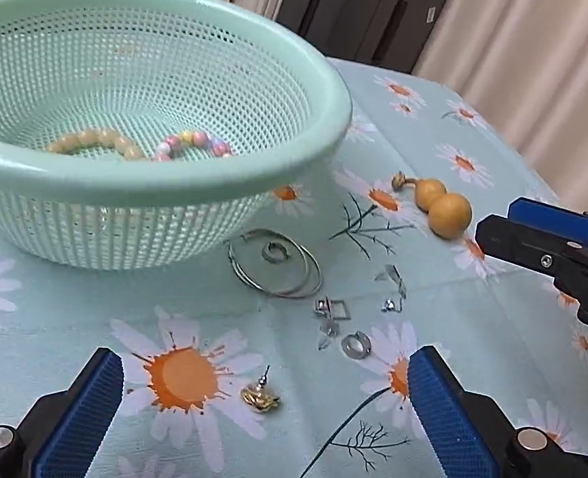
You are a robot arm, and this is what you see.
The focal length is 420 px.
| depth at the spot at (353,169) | 30cm |
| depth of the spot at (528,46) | 87cm |
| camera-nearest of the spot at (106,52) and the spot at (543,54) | the spot at (106,52) |
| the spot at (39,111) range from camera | 22cm |
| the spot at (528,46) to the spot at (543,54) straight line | 5cm |
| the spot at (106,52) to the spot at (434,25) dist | 114cm |
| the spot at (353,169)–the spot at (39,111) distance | 22cm |
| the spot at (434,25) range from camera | 110cm |
